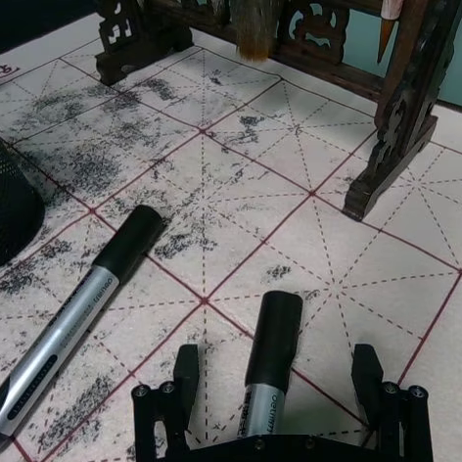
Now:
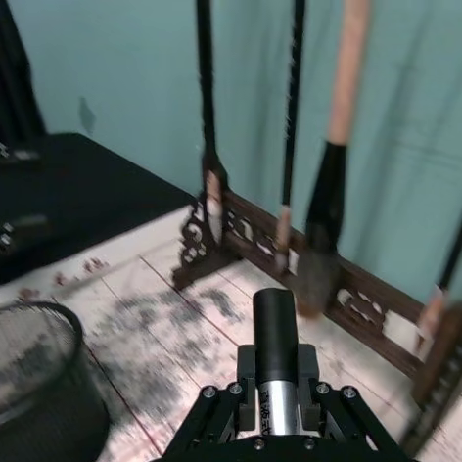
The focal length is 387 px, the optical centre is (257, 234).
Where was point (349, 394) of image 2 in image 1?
on the gripper
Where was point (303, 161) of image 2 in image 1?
out of view
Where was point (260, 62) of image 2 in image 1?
out of view
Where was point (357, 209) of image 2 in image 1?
out of view
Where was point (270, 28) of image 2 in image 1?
out of view
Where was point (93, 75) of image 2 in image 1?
out of view
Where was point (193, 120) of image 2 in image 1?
out of view
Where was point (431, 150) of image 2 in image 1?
out of view
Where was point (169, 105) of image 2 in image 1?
out of view
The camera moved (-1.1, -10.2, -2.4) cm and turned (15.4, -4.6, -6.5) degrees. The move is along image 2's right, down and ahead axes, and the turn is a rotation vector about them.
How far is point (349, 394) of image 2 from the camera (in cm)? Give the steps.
Same point in image 1: it moves with the camera, so can't triangulate
Depth ≈ 13.9 cm
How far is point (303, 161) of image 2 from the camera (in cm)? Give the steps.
Same point in image 1: out of view, so can't triangulate
Depth ≈ 40.1 cm
